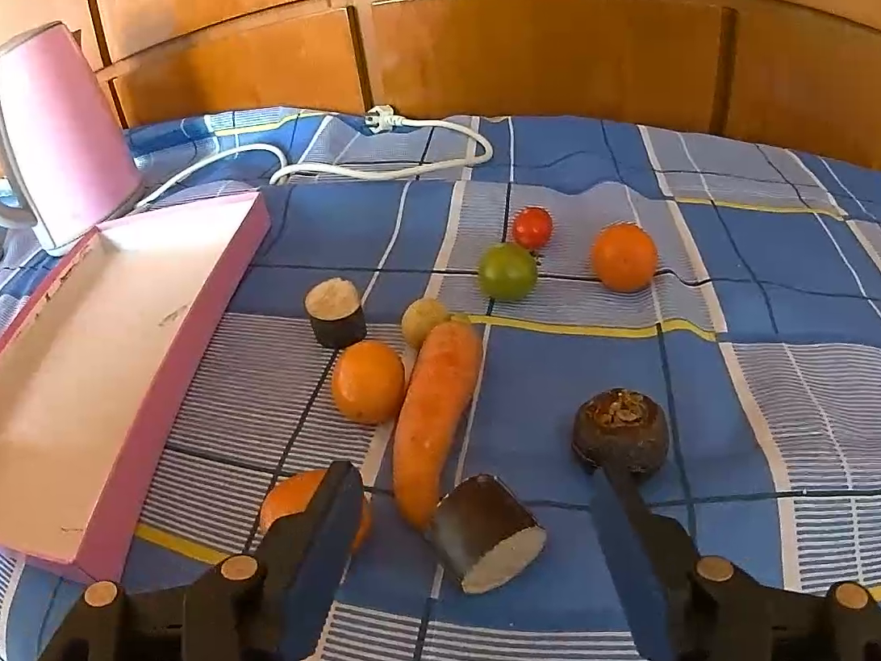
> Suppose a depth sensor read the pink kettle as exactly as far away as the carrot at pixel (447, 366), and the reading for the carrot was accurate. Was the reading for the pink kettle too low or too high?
too low
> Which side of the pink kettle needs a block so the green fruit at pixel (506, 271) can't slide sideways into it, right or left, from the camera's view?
right
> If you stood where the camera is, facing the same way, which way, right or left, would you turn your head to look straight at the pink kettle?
left
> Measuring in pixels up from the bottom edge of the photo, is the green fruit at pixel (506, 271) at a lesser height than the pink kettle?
yes
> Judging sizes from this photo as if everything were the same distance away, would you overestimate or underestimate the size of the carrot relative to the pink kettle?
overestimate
